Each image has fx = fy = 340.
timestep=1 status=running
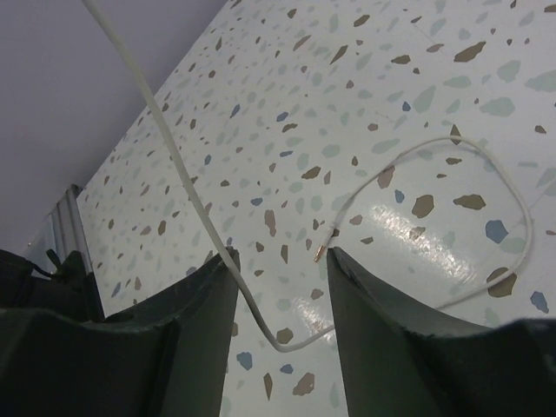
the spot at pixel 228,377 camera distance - 28 centimeters
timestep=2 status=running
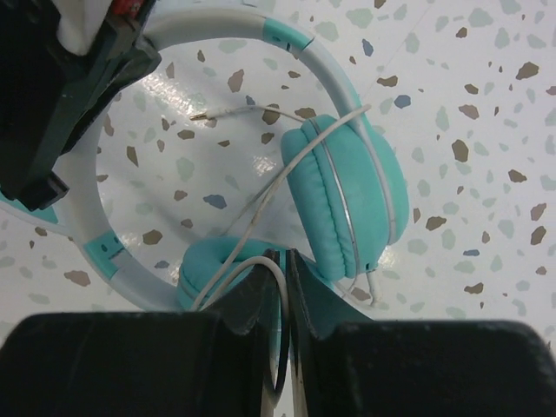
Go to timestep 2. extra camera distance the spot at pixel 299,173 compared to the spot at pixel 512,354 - 14 centimeters
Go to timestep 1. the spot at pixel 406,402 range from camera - 6 centimeters
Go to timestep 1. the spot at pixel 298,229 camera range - 30 centimeters
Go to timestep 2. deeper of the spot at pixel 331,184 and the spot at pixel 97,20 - the spot at pixel 331,184
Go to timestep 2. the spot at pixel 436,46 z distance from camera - 31 centimeters
